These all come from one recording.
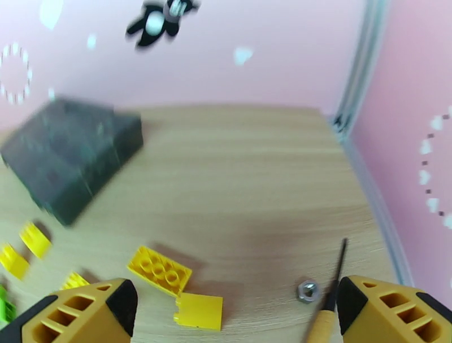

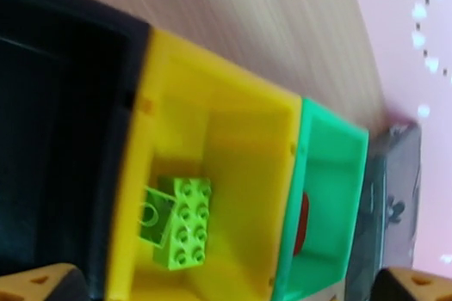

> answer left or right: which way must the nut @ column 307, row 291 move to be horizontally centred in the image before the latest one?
Left.
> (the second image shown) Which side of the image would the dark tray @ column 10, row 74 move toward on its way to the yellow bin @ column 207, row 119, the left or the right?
Right.
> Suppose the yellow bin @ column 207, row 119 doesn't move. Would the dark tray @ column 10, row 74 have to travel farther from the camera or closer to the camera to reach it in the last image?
Farther.
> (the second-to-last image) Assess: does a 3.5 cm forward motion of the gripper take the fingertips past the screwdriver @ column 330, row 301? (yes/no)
No.
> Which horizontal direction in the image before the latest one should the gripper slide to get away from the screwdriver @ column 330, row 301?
Left.
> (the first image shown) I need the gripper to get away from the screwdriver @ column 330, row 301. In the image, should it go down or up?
Up.
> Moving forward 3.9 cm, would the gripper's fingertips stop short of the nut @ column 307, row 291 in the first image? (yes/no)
Yes.
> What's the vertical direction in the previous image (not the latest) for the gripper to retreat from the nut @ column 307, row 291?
Up.
